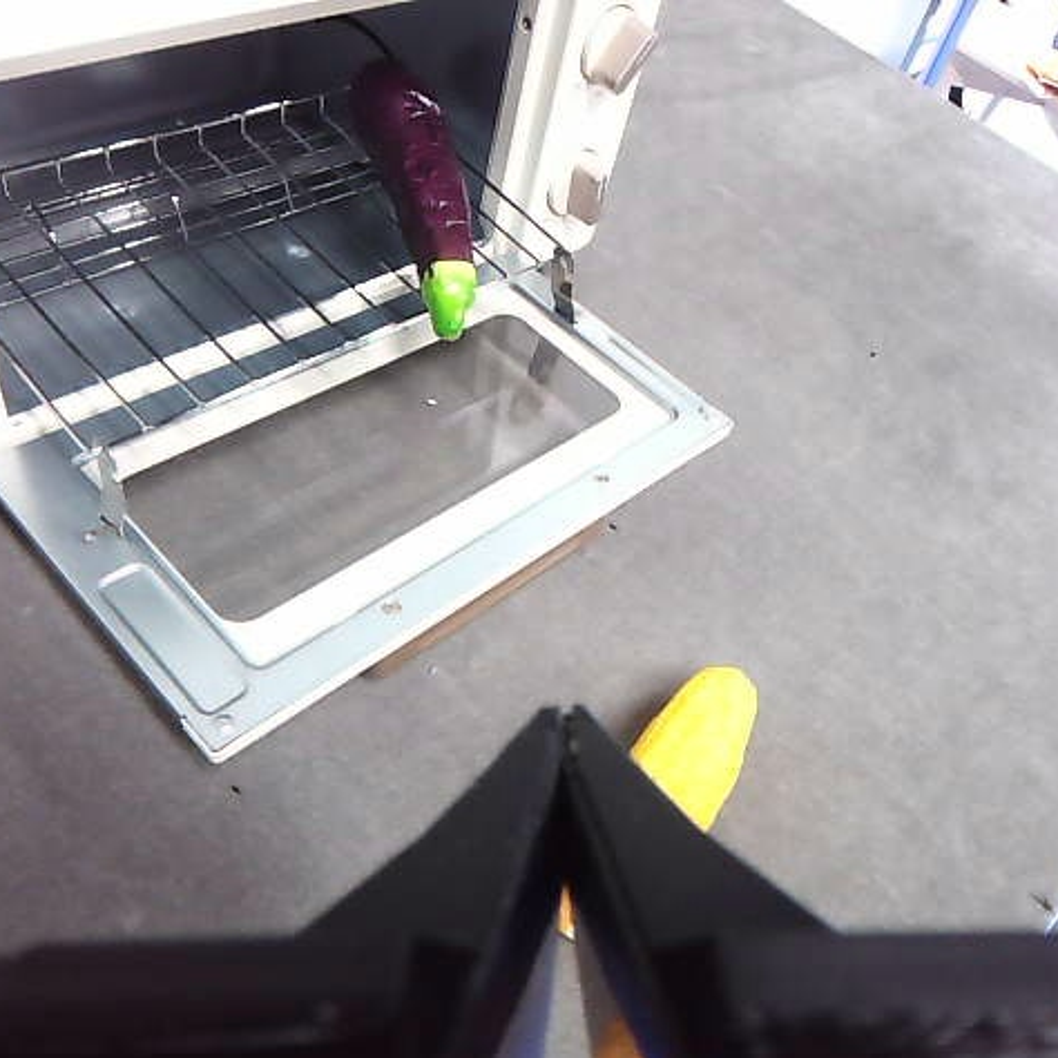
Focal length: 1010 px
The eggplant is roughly 0.033 m across.
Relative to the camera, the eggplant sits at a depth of 0.462 m.
